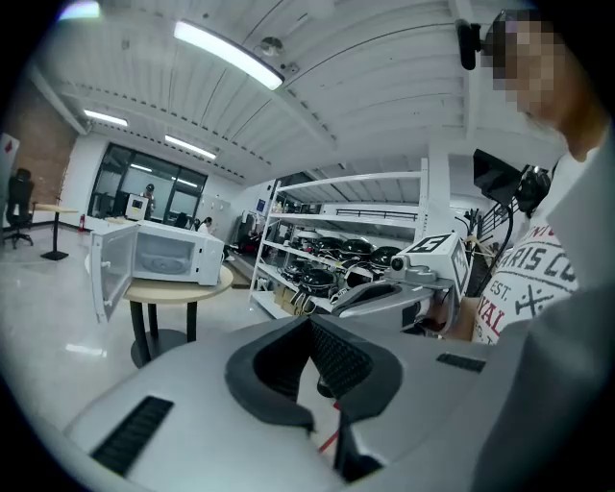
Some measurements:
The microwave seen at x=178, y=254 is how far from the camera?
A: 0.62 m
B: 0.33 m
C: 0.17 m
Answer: A
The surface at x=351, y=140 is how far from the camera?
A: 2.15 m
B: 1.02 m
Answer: A
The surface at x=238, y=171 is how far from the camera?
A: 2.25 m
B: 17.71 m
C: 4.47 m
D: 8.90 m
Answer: C
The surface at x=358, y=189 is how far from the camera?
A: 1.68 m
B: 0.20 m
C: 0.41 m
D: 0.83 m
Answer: A
